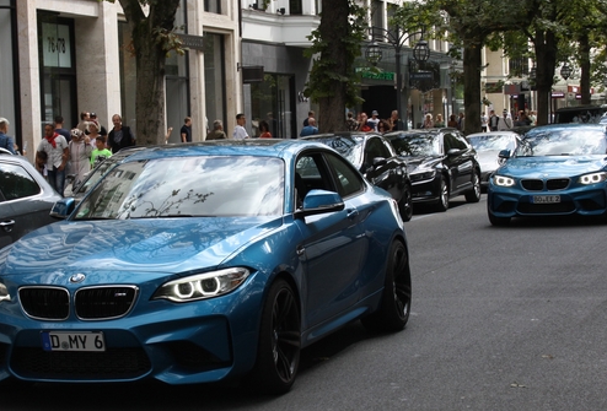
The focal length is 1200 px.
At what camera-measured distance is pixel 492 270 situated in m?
12.7

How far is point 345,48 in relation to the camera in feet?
85.2

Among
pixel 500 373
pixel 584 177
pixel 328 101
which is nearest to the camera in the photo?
pixel 500 373

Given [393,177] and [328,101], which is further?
[328,101]

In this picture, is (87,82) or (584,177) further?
(87,82)

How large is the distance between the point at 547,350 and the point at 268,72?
35608 mm

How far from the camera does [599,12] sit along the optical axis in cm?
3822

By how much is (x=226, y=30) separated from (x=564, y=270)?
92.4 feet

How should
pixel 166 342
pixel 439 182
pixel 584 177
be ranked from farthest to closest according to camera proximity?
1. pixel 439 182
2. pixel 584 177
3. pixel 166 342

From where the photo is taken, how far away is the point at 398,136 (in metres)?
24.2

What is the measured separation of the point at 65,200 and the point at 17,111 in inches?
825

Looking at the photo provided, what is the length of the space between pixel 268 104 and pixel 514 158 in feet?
84.2

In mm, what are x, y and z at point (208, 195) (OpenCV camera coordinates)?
(-593, -61, 7484)

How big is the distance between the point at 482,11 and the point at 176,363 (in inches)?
1111

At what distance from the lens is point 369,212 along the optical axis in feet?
28.2

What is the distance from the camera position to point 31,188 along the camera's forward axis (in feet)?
34.9

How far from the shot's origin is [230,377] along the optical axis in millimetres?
6406

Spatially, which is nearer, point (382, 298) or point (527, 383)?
point (527, 383)

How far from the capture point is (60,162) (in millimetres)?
21432

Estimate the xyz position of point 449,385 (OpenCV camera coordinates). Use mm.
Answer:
(847, 1051, 7031)

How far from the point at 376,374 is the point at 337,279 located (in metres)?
0.72

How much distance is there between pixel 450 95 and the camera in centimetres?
6918

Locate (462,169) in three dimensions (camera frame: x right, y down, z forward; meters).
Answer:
(3.19, -0.71, 24.17)
